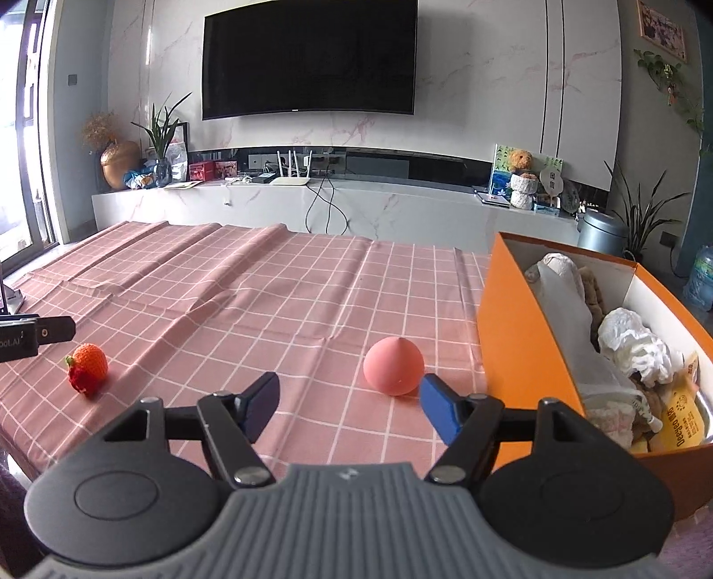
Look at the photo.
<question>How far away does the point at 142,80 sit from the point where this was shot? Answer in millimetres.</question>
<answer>about 1634 millimetres</answer>
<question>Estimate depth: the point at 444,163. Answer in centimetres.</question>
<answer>about 164.8 centimetres</answer>
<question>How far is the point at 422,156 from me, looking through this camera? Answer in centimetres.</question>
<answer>about 165.3 centimetres</answer>
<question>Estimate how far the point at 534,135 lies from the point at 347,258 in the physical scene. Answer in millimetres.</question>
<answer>about 1542 millimetres</answer>
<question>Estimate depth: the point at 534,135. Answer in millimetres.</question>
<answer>about 1429 millimetres</answer>
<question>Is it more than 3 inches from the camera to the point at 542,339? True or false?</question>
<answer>true</answer>
